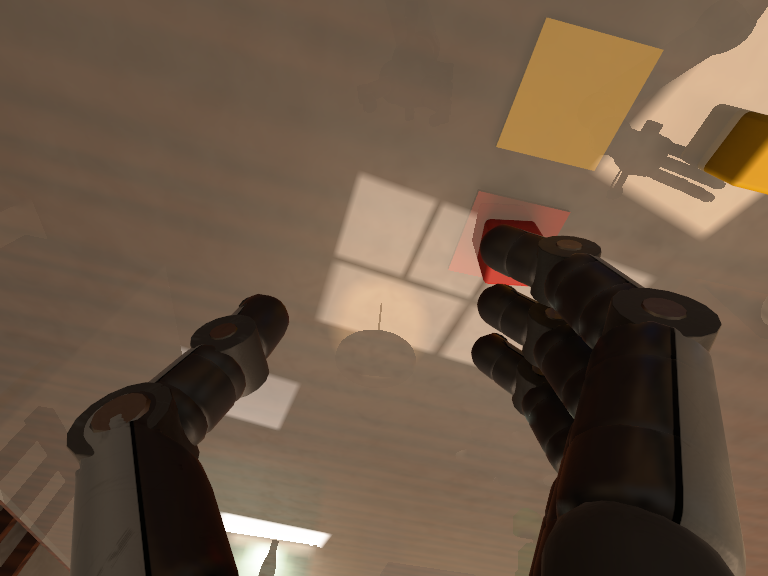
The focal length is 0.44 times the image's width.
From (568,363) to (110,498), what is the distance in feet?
0.341

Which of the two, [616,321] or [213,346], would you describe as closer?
[616,321]

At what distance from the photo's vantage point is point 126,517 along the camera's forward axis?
6.1 cm

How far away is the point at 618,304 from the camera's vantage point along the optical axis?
0.072 metres

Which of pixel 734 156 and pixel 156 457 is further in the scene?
pixel 734 156

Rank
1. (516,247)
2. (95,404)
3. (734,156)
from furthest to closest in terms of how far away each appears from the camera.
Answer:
(734,156), (516,247), (95,404)

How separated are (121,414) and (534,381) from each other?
0.116 meters

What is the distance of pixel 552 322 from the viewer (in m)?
0.107

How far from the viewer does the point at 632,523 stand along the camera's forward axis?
37mm

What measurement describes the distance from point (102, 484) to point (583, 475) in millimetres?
82

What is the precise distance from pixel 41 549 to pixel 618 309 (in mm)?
2436

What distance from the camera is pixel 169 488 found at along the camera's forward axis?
0.219ft

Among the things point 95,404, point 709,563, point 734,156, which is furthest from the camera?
point 734,156

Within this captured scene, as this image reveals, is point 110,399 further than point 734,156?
No

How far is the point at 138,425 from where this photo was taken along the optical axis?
0.258 ft

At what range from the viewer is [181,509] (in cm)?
6.4

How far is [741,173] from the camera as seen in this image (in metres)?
0.267

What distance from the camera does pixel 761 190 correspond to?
272 millimetres

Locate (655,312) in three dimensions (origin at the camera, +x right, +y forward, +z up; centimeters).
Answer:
(5.2, 6.8, -0.5)

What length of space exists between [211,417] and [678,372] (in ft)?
0.334

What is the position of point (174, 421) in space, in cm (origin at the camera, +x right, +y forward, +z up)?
(-5.0, 8.5, -3.2)

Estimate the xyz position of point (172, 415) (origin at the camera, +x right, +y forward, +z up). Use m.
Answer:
(-0.050, 0.085, -0.030)

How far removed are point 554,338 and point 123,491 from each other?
0.106 m
